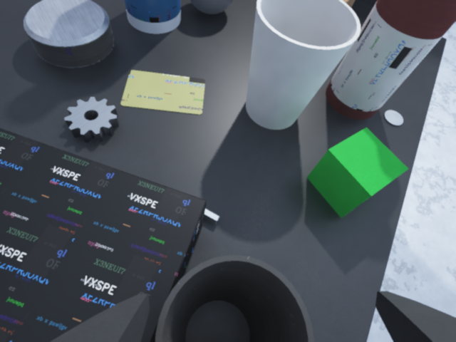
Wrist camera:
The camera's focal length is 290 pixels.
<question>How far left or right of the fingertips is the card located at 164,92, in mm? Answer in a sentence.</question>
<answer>The lateral shift required before the jaws line up with the card located at 164,92 is 86 mm left.</answer>
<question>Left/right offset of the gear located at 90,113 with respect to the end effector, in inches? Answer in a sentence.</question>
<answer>The side-to-side move that centers the gripper on the gear located at 90,113 is 5.9 in left.</answer>
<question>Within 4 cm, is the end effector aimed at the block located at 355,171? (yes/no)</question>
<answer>no</answer>
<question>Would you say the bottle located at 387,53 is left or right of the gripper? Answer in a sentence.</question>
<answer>With respect to the fingers, the bottle located at 387,53 is located on the right.</answer>
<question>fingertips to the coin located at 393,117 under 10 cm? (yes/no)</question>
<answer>no</answer>
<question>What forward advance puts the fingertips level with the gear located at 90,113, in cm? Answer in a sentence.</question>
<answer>The approach depth from the fingertips to the gear located at 90,113 is about 19.6 cm.</answer>
